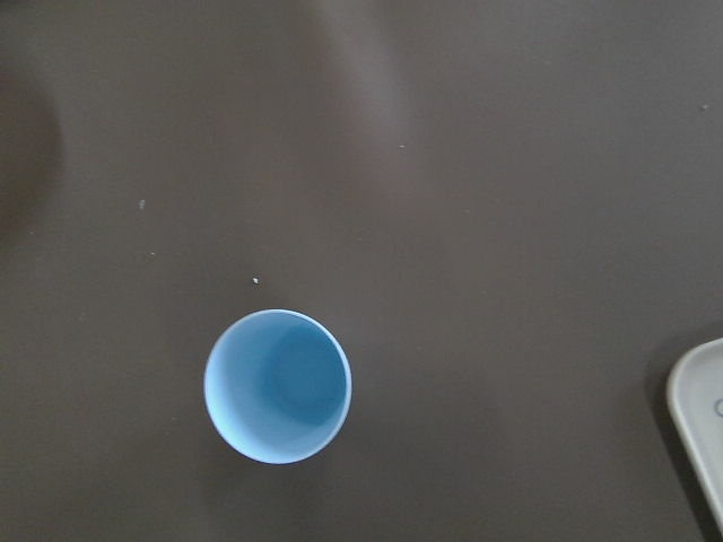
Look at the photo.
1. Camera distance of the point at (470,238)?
It's roughly 0.35 metres from the lens.
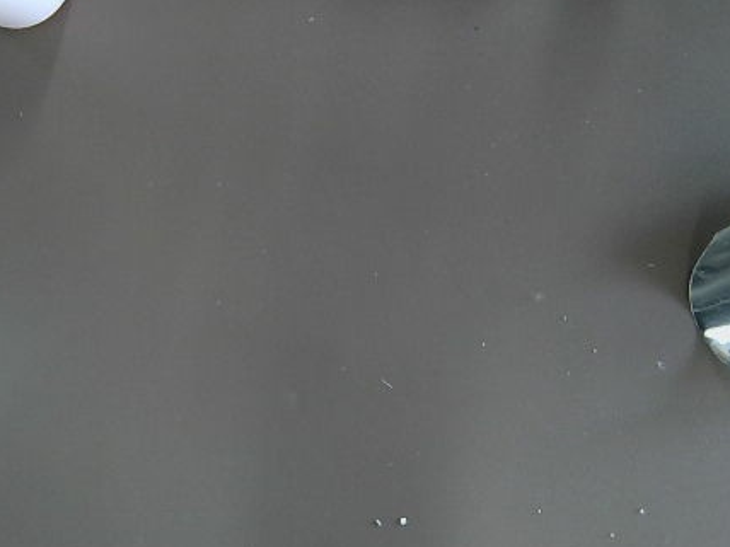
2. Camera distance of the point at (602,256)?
It's roughly 0.35 metres from the lens.
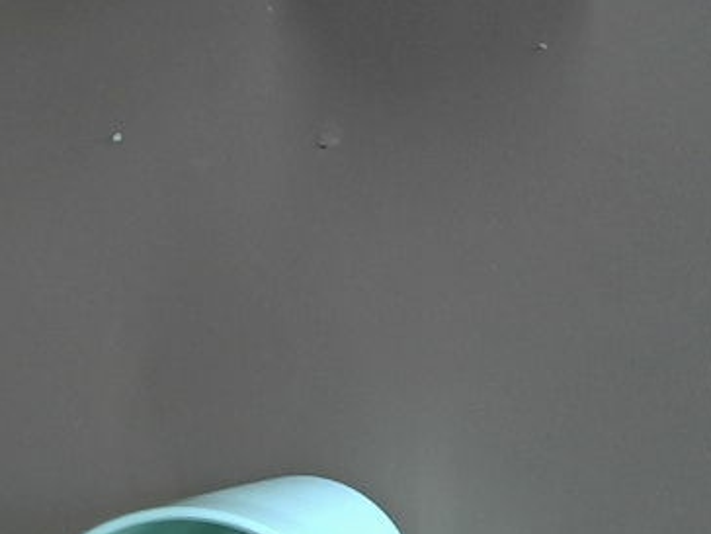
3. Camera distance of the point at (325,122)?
It's roughly 0.23 metres from the lens.
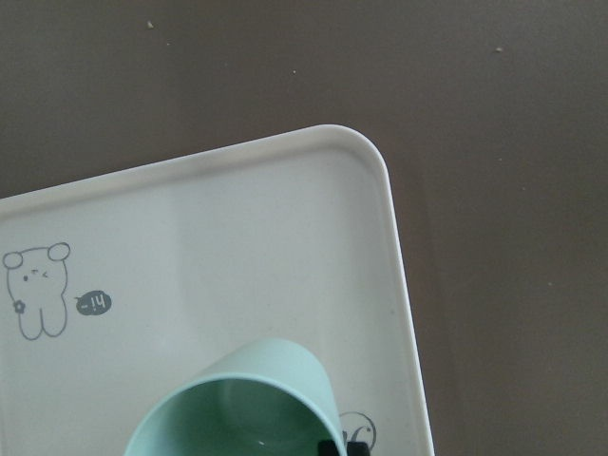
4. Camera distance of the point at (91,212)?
It's roughly 0.29 metres from the lens.
